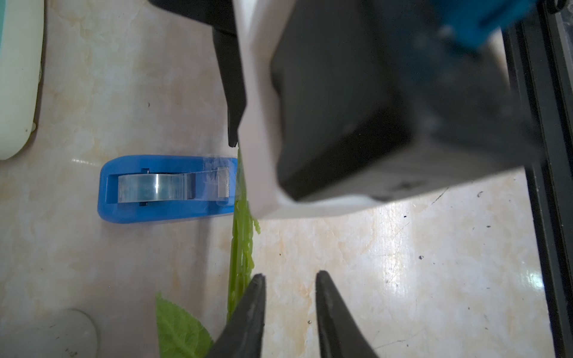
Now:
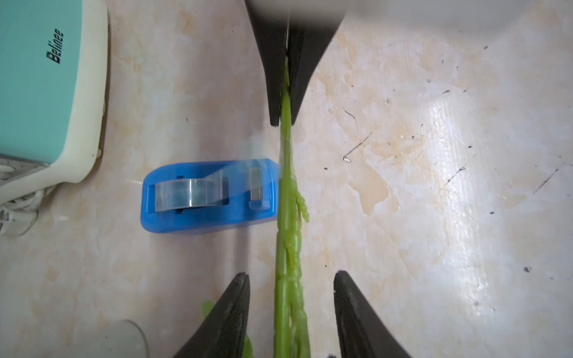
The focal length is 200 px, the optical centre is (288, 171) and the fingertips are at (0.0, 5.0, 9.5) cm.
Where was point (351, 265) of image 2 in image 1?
[300, 253]
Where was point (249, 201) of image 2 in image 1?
[215, 197]
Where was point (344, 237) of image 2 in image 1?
[297, 231]
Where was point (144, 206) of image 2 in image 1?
[102, 196]
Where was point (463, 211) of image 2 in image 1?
[386, 214]
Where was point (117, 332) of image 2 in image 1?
[63, 320]
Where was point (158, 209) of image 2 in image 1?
[120, 201]
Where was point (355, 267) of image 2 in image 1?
[304, 255]
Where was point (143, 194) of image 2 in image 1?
[100, 184]
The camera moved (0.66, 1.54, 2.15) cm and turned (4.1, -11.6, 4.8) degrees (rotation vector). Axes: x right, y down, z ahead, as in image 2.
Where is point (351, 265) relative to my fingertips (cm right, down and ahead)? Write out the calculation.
Same point in image 1: (300, 253)
Lens distortion: small
Without the rotation = (300, 253) rotated by (-4.1, 11.6, -4.8) degrees = (351, 271)
Disparity in y = 271 - 265 = 6 px, too small to triangulate
Estimated depth ≈ 16.9 cm
Right of the camera ≈ 5.2 cm
Down from the camera ≈ 7.4 cm
From the fingertips = (right, down, depth) - fingertips = (5.2, 7.4, 16.9) - (0.0, 5.0, 9.5) = (5.2, 2.4, 7.4) cm
Between the fingers? no
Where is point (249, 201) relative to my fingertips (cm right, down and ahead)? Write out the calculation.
Same point in image 1: (215, 197)
Lens distortion: small
Without the rotation = (215, 197) rotated by (-4.1, 11.6, -4.8) degrees = (261, 214)
Disparity in y = 214 - 201 = 13 px
Pixels from centre = 214 - 171 = 43 px
Depth = (focal length * move down - pixels from centre * move ahead) / disparity = (200 * 1.54 - 43 * 2.15) / 13 = (308 - 92.45) / 13 = 215.55 / 13 = 16.6 cm
Right of the camera ≈ -3.3 cm
Down from the camera ≈ 2.3 cm
From the fingertips = (right, down, depth) - fingertips = (-3.3, 2.3, 16.6) - (0.0, 5.0, 9.5) = (-3.3, -2.7, 7.1) cm
Between the fingers? no
